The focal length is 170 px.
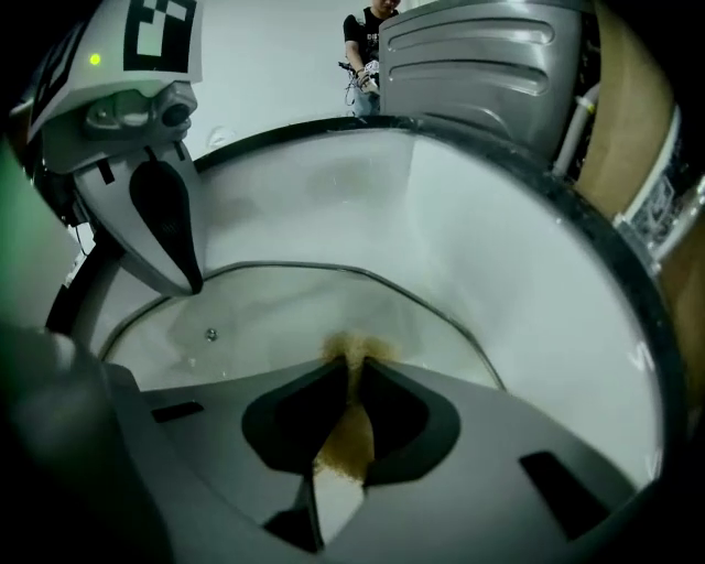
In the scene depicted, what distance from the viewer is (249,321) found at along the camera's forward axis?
0.442ft

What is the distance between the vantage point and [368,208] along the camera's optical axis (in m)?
0.178

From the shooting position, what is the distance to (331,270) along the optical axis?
180 millimetres

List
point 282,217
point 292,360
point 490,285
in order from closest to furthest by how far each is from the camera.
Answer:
point 490,285 < point 292,360 < point 282,217

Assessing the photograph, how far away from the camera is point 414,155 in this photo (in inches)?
6.27

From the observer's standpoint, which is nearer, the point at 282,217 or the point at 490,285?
the point at 490,285

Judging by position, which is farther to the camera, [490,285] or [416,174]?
[416,174]

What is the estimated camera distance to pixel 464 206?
0.399 feet

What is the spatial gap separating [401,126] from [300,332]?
23.4cm

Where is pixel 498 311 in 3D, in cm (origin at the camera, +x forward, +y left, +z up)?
(10.7, -11.3, -2.5)

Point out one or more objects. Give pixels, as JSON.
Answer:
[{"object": "glass pot lid", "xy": [281, 315]}]

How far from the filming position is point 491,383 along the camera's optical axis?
11.0 centimetres

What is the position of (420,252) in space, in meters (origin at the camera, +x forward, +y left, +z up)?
(0.182, -0.075, 0.030)

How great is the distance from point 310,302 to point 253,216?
0.107 meters

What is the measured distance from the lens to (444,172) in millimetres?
131

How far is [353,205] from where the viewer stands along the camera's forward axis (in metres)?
0.173

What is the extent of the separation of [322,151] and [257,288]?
152 millimetres

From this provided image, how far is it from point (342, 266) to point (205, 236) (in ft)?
0.505
